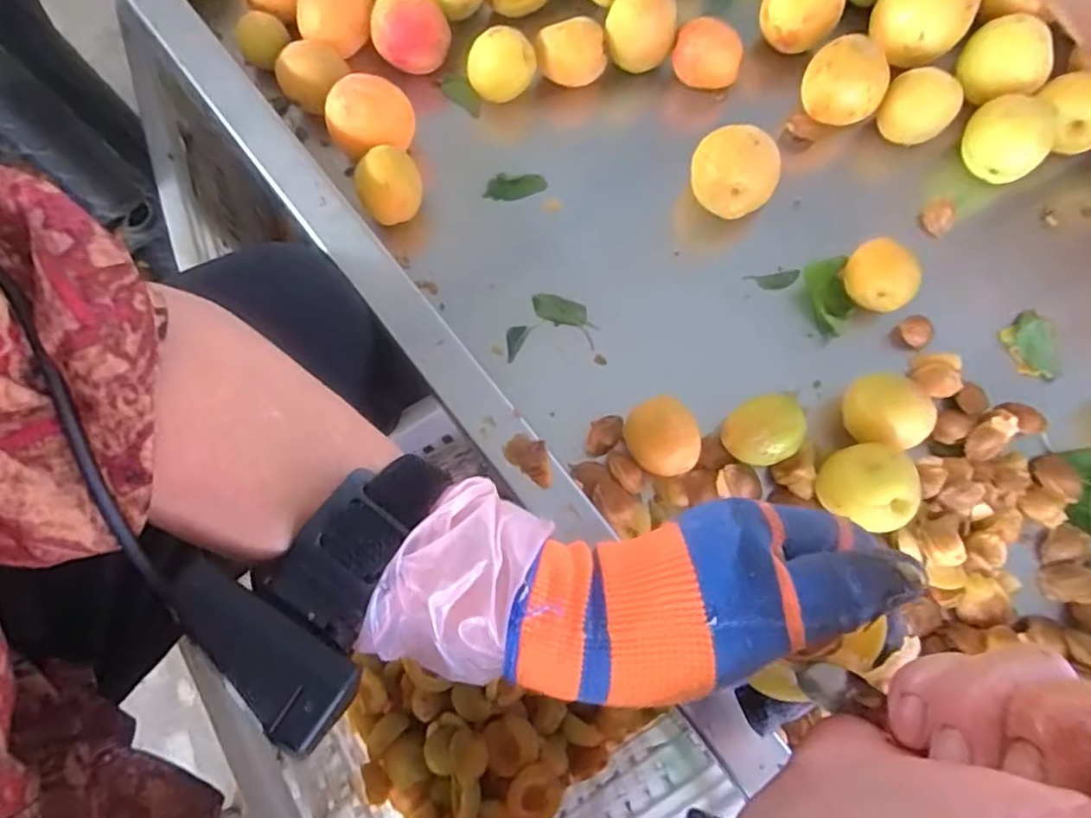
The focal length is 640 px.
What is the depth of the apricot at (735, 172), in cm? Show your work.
Opposite edges: (735, 124), (735, 220)
Physical span ≈ 5.6 cm
Apparent span = 220 - 124 = 96 px
Depth = focal length * physical span / apparent span = 640 * 5.6 / 96 = 37.3 cm
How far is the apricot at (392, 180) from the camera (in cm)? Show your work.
Opposite edges: (388, 145), (388, 227)
Physical span ≈ 4.9 cm
Apparent span = 227 - 145 = 82 px
Depth = focal length * physical span / apparent span = 640 * 4.9 / 82 = 38.2 cm
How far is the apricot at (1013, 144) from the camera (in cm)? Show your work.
Opposite edges: (960, 138), (1054, 138)
Physical span ≈ 5.7 cm
Apparent span = 1054 - 960 = 94 px
Depth = focal length * physical span / apparent span = 640 * 5.7 / 94 = 38.8 cm
